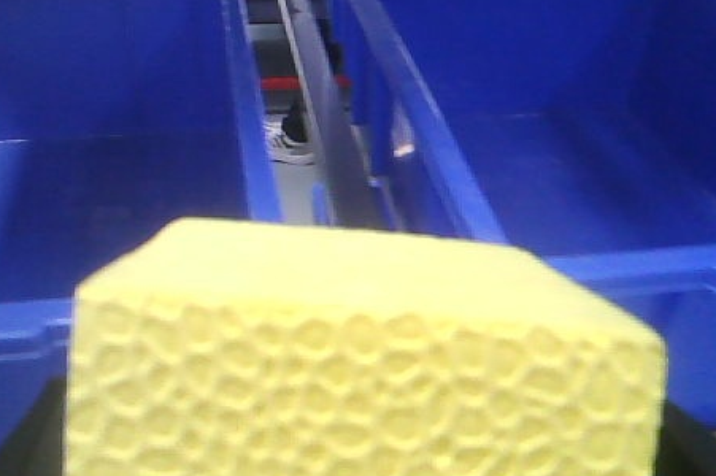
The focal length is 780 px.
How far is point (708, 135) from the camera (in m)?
0.753
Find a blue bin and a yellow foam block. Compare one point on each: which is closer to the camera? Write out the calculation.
Blue bin: pixel (608, 115), depth ≈ 88.3 cm
Yellow foam block: pixel (329, 424), depth ≈ 7.7 cm
Comparison: 7.7 < 88.3
Answer: yellow foam block
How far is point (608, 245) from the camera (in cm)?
67.5
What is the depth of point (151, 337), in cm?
7.6
